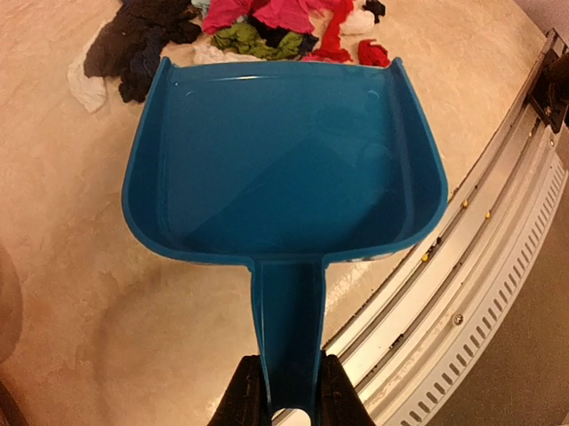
- the point at <233, 410> or the pan seen at <284, 160> nearer to camera
- The point at <233, 410>, I think.
- I want to know how far the point at <338, 125> is from the camera. Answer in meters. A rough figure will do.
- I'd say 0.14 metres.
- Distance from the point at <497, 106> to the pan seen at <284, 160>, in meters? A rough figure will do.
- Looks like 0.32 metres.
- Judge whether the point at <497, 106> lies more than 0.12 metres away from the camera.
- Yes
- In the actual world, the point at <312, 339> is how far from the point at <233, 410>, in meters? A rough figure will do.
- 0.03 metres or so.
- Can you tell how far the point at <111, 89> is from the camera, in meters? A rough figure will do.
- Depth: 0.23 metres.
